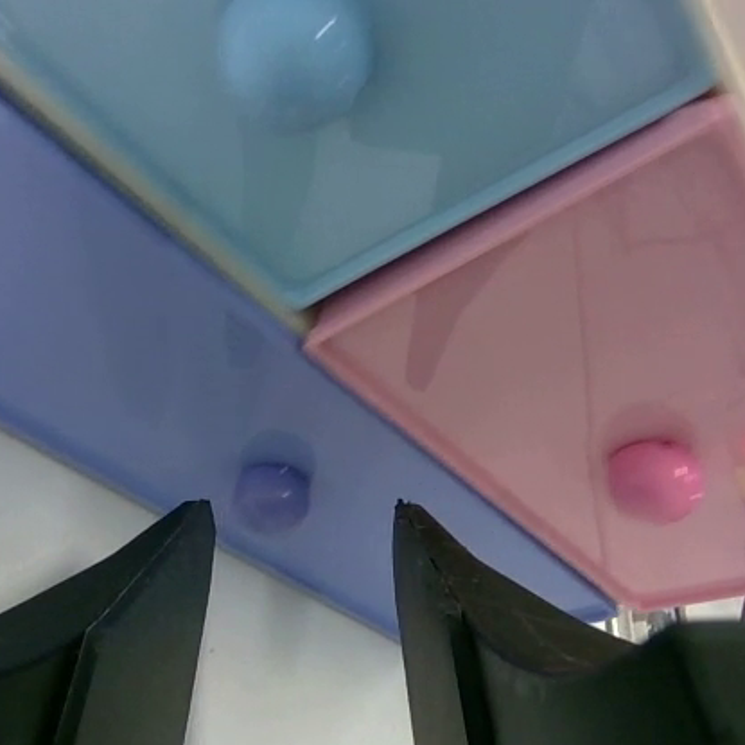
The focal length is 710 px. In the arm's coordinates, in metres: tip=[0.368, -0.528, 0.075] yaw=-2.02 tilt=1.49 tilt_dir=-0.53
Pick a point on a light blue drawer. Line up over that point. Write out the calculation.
Light blue drawer: at (465, 108)
Going straight down, the gripper lands at: (147, 590)
Gap right in the picture ≈ -0.035 m (measured parallel to the ground, though from here the point appears right of the landing spot)
Gap up in the picture ≈ 0.025 m
Picture right, in the arm's axes = (cos(yaw), sin(yaw)) = (cos(-2.02), sin(-2.02)) = (-0.434, -0.901)
Picture up, in the arm's axes = (-sin(yaw), cos(yaw)) = (0.901, -0.434)
Move = gap right × picture right + gap up × picture up = -0.035 × (-0.434, -0.901) + 0.025 × (0.901, -0.434) = (0.038, 0.021) m
New position = tip + move = (0.368, -0.528) + (0.038, 0.021) = (0.406, -0.507) m
Distance to move = √(0.038² + 0.021²) = 0.043 m
Lined up before the move (within 0.02 m)? 0.043 ≥ 0.02, so no
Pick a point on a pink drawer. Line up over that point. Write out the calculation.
Pink drawer: at (591, 377)
Going straight down, the gripper lands at: (147, 590)
Gap right in the picture ≈ 0.020 m
Gap up in the picture ≈ 0.014 m
Picture right, in the arm's axes = (cos(yaw), sin(yaw)) = (cos(-2.02), sin(-2.02)) = (-0.434, -0.901)
Picture up, in the arm's axes = (-sin(yaw), cos(yaw)) = (0.901, -0.434)
Move = gap right × picture right + gap up × picture up = 0.020 × (-0.434, -0.901) + 0.014 × (0.901, -0.434) = (0.004, -0.024) m
New position = tip + move = (0.368, -0.528) + (0.004, -0.024) = (0.372, -0.552) m
Distance to move = √(0.004² + (-0.024)²) = 0.024 m
Lined up before the move (within 0.02 m)? 0.024 ≥ 0.02, so no
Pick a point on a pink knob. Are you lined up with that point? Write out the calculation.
Pink knob: at (654, 476)
Going straight down, the gripper lands at: (147, 590)
Gap right in the picture ≈ 0.046 m
Gap up in the picture ≈ 0.004 m
Picture right, in the arm's axes = (cos(yaw), sin(yaw)) = (cos(-2.02), sin(-2.02)) = (-0.434, -0.901)
Picture up, in the arm's axes = (-sin(yaw), cos(yaw)) = (0.901, -0.434)
Move = gap right × picture right + gap up × picture up = 0.046 × (-0.434, -0.901) + 0.004 × (0.901, -0.434) = (-0.016, -0.043) m
New position = tip + move = (0.368, -0.528) + (-0.016, -0.043) = (0.352, -0.571) m
Distance to move = √((-0.016)² + (-0.043)²) = 0.046 m
Lined up (within 0.02 m)? 0.046 ≥ 0.02, so no
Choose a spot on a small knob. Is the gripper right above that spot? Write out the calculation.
Small knob: at (273, 494)
Going straight down, the gripper lands at: (147, 590)
Gap right in the picture ≈ 0.009 m
Gap up in the picture ≈ 0.016 m
Picture right, in the arm's axes = (cos(yaw), sin(yaw)) = (cos(-2.02), sin(-2.02)) = (-0.434, -0.901)
Picture up, in the arm's axes = (-sin(yaw), cos(yaw)) = (0.901, -0.434)
Move = gap right × picture right + gap up × picture up = 0.009 × (-0.434, -0.901) + 0.016 × (0.901, -0.434) = (0.011, -0.015) m
New position = tip + move = (0.368, -0.528) + (0.011, -0.015) = (0.379, -0.543) m
Distance to move = √(0.011² + (-0.015)²) = 0.019 m
Lined up (within 0.02 m)? 0.019 < 0.02, so yes
